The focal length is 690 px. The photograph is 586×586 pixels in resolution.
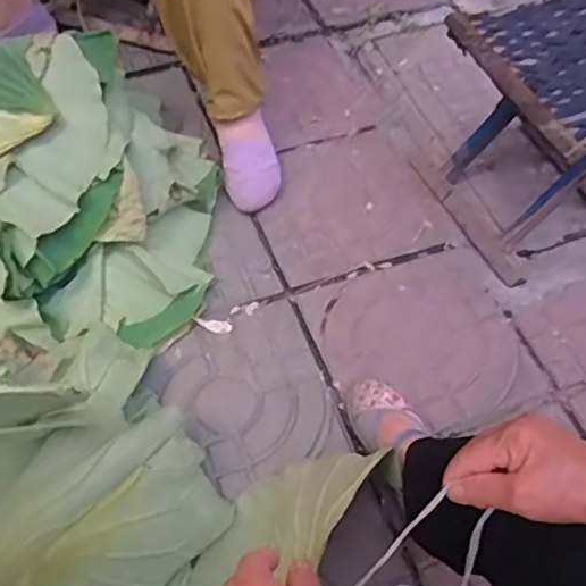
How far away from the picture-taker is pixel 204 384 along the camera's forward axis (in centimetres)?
97.9

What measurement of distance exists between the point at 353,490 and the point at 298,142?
2.408 feet

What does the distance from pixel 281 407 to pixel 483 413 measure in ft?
0.929

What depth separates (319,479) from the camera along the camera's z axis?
75.4 cm

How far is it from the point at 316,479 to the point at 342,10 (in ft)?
3.298

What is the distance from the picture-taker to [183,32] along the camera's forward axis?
103.6 centimetres

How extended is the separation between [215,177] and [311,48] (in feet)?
1.326

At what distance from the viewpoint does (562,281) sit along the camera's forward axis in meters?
1.055

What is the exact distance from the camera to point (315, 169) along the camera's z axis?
1.208 meters

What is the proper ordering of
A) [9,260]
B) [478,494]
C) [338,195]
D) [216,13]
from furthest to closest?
1. [338,195]
2. [216,13]
3. [9,260]
4. [478,494]

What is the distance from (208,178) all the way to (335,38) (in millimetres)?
453

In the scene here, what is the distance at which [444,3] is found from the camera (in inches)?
56.49

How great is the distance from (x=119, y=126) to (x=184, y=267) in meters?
0.228

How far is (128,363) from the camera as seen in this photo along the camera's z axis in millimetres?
942

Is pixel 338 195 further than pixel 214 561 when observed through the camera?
Yes

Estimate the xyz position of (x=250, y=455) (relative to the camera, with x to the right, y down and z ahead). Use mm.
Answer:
(-58, 221, 910)

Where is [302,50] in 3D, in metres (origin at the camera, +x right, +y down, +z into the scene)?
(0.019, -0.457, 1.378)

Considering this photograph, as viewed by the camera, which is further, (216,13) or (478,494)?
(216,13)

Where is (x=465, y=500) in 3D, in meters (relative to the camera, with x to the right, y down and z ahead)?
(0.121, 0.145, 0.465)

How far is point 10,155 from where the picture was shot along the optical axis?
99.1cm

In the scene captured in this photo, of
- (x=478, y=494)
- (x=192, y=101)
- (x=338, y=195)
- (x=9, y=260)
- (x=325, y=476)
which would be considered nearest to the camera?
(x=478, y=494)

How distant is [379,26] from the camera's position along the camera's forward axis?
140.1cm

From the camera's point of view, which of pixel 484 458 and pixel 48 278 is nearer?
pixel 484 458
